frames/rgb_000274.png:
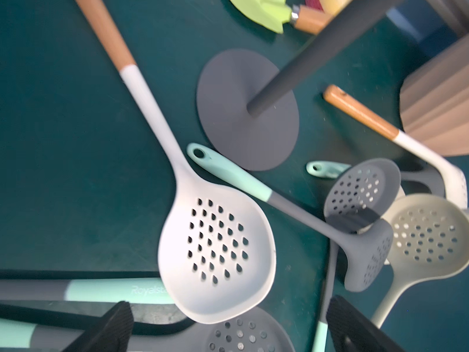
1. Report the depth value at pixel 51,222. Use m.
0.154
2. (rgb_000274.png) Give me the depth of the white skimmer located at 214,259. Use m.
0.182
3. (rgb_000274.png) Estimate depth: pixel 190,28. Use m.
0.229
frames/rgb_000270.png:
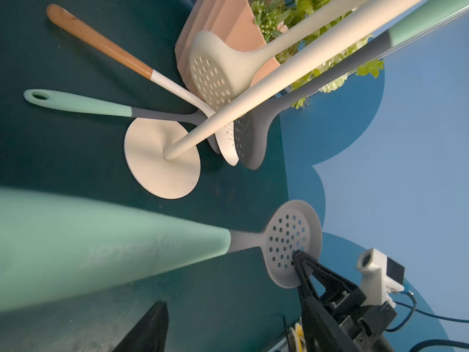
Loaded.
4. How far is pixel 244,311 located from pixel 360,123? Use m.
0.571
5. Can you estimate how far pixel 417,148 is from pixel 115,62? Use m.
0.671
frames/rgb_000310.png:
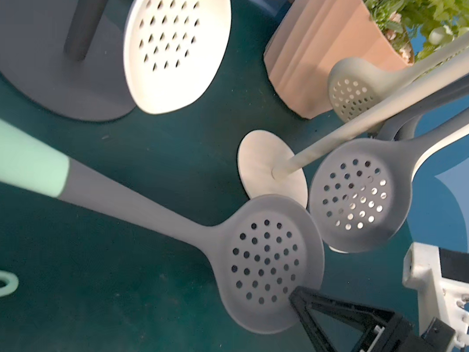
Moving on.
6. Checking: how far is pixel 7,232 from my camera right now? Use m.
0.225
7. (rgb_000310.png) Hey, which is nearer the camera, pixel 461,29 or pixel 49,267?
pixel 49,267
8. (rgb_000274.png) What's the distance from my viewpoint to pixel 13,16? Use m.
0.164
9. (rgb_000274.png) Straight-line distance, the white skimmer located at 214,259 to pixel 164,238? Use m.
0.052
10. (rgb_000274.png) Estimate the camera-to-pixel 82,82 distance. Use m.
0.178
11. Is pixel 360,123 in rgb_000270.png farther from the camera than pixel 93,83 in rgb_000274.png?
yes
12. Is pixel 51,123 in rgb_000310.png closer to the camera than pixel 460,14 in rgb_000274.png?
yes
